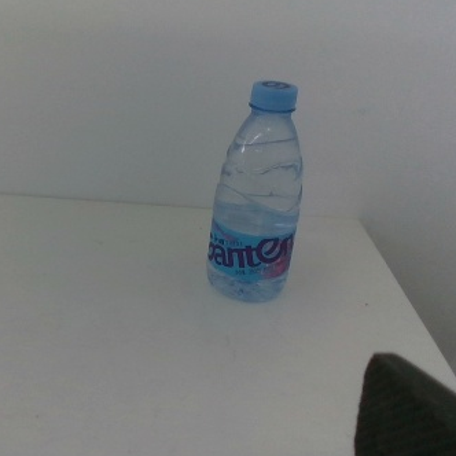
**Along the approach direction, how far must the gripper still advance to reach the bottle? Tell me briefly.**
Estimated 32.9 cm.

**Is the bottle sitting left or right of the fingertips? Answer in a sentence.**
The answer is right.

